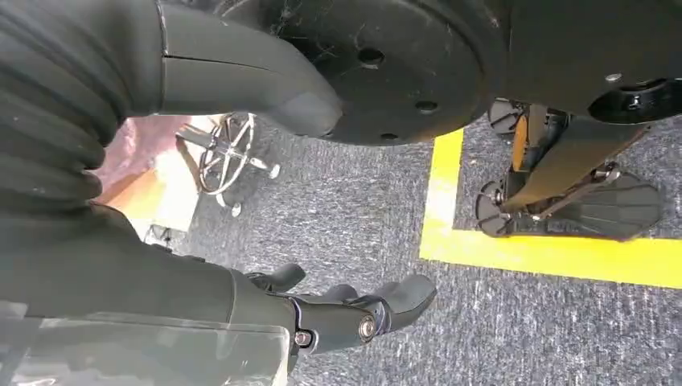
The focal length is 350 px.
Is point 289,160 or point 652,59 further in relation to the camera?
point 289,160

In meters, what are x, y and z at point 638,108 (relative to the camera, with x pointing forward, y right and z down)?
(0.197, 0.170, -0.050)

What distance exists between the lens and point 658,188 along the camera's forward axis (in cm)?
45.0

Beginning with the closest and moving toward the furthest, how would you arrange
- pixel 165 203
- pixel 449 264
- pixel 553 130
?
pixel 553 130
pixel 449 264
pixel 165 203

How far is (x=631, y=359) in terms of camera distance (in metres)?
0.423

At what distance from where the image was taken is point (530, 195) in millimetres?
383

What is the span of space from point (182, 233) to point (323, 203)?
716 mm

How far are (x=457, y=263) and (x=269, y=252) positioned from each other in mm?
518

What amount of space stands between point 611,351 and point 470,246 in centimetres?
22.6

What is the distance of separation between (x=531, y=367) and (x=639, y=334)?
0.138 m

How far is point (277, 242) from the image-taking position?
920 millimetres

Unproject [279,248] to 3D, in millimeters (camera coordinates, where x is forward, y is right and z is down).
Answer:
(911, -162, 138)

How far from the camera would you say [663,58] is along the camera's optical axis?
0.497 ft

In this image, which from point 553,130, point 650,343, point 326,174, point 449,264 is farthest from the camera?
point 326,174

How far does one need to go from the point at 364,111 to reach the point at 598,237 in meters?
0.489

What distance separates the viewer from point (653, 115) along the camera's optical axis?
0.194m

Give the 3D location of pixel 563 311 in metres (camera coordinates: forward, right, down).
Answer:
(0.480, 0.309, 0.162)

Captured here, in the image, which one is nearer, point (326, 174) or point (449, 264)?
point (449, 264)

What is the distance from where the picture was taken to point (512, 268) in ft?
1.761

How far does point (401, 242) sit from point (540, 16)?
570 millimetres

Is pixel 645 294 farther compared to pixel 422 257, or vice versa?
pixel 422 257

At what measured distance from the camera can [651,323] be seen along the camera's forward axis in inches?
16.55

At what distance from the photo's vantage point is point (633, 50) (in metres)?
0.148
